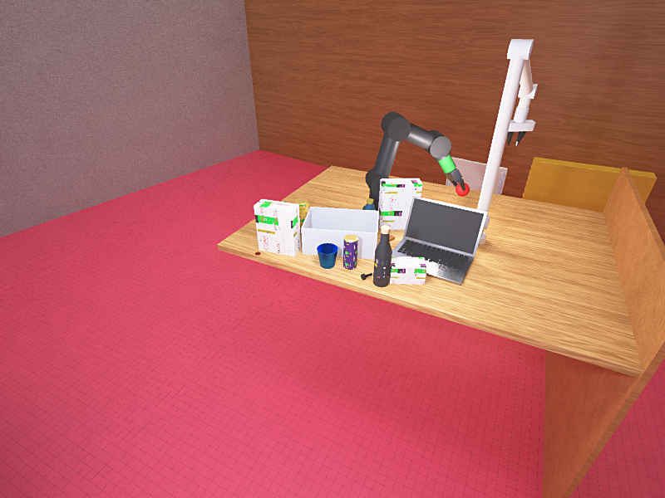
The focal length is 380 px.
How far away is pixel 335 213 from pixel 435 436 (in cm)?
121.7

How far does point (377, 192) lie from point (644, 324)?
1062 mm

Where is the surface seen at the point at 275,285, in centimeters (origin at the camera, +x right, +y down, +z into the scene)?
(-44.0, 27.9, 291.1)

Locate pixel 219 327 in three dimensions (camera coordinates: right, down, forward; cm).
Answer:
(-75.8, 52.5, 251.9)

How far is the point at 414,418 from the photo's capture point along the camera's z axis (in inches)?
76.96

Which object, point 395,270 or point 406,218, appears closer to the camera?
point 395,270

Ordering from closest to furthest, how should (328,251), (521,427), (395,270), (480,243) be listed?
(395,270), (328,251), (480,243), (521,427)

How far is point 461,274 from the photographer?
141.5 centimetres

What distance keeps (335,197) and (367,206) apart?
0.415 m

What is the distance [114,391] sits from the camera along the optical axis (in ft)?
6.867

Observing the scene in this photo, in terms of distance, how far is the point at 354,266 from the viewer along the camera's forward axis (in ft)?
4.755

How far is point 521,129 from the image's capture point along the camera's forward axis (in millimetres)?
1761

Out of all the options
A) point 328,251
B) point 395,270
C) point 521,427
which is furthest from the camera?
point 521,427

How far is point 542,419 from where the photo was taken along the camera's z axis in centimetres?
195.2

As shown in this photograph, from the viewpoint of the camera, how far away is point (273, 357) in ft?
7.551

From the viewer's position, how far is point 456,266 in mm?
1455

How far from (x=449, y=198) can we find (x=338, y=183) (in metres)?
0.628

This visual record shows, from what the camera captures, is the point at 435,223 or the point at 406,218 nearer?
the point at 435,223

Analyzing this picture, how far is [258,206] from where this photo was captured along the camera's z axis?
4.806 ft

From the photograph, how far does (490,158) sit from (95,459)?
220.3cm

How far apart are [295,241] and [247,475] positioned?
3.634ft

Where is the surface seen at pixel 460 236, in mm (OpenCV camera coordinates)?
(521, -49, 1530)

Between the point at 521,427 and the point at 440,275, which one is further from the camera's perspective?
the point at 521,427
